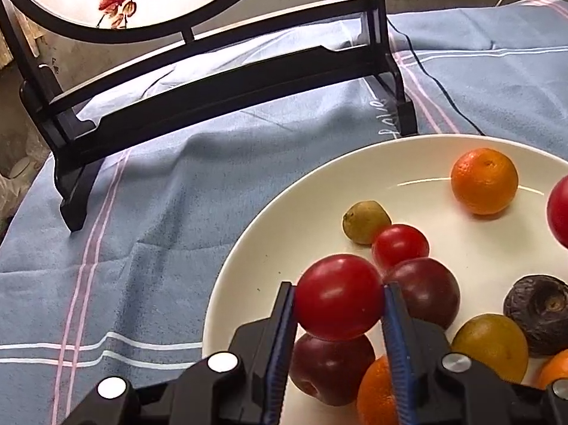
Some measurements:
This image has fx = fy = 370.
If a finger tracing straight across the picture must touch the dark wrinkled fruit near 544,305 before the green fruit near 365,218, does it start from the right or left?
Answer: Right
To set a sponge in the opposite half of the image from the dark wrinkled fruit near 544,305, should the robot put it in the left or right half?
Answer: Left
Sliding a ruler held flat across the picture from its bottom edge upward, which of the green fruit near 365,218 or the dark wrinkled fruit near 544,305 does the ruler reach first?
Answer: The dark wrinkled fruit
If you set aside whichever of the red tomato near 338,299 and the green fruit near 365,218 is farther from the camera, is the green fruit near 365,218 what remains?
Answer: No
